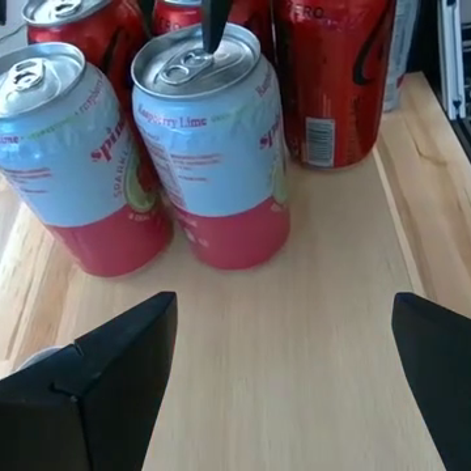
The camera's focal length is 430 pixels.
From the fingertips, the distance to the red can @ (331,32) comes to 16.0cm.
